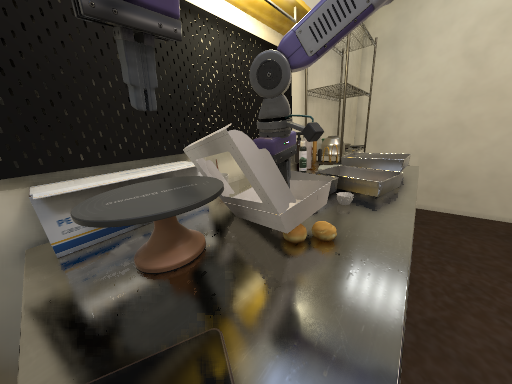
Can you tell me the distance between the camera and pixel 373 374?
0.177 meters

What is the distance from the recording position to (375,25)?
209.4 centimetres

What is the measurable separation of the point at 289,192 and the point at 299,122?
3.793 ft

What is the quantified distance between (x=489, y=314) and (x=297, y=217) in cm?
150.2

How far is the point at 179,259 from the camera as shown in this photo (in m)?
0.341

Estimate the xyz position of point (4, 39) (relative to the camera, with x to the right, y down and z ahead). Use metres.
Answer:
(-0.498, -0.302, 0.368)

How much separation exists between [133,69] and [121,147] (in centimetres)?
42.9

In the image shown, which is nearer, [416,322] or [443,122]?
[416,322]

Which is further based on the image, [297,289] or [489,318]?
[489,318]

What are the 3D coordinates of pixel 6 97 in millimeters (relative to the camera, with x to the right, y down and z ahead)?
(-510, -193, 379)

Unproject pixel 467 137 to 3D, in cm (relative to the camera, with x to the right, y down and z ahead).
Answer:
(214.9, -55.4, 188.7)

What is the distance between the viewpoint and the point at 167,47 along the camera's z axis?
1.943 ft

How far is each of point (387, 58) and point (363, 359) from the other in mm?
2902

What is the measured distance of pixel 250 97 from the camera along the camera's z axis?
90.1 centimetres

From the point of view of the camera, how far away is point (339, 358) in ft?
0.626

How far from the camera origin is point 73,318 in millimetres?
258

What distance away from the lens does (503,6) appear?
1559 millimetres

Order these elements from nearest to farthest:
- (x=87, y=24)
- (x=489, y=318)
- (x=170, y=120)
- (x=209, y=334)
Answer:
(x=209, y=334) → (x=87, y=24) → (x=170, y=120) → (x=489, y=318)

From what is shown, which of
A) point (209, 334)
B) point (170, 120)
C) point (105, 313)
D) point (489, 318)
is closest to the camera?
point (209, 334)

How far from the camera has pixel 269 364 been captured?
0.625 feet

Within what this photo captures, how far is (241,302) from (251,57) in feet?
3.271

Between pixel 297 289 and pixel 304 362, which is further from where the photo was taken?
pixel 297 289

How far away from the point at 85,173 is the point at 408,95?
287.3cm
